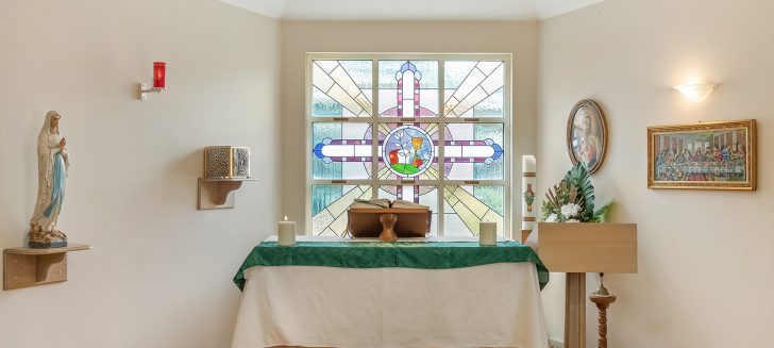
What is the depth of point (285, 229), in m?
3.717
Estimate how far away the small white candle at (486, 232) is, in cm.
379.1
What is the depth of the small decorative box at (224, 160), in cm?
486.7
